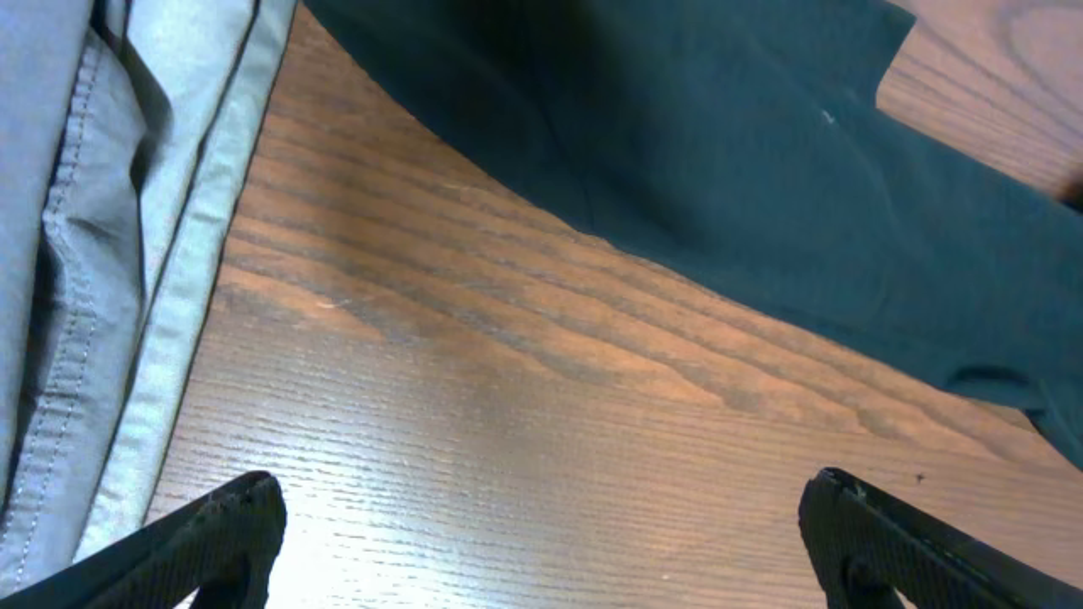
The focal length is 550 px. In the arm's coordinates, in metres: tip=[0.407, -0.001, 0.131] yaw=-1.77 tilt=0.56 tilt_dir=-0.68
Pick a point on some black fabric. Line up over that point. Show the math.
Black fabric: pixel (674, 119)
Going straight down, the gripper lands at: (448, 396)
Gap right in the picture: about 0.103 m
Gap up in the picture: about 0.128 m
Picture right, in the arm's axes = (cos(yaw), sin(yaw)) = (cos(-1.77), sin(-1.77)) = (-0.198, -0.980)
Picture up, in the arm's axes = (-sin(yaw), cos(yaw)) = (0.980, -0.198)
Move = gap right * picture right + gap up * picture up = 0.103 * (-0.198, -0.980) + 0.128 * (0.980, -0.198) = (0.105, -0.126) m
New position = tip + move = (0.407, -0.001) + (0.105, -0.126) = (0.512, -0.127) m
Length of the move = sqrt(0.105^2 + (-0.126)^2) = 0.164 m
Lined up before moving (within 0.02 m)? 0.164 >= 0.02, so no
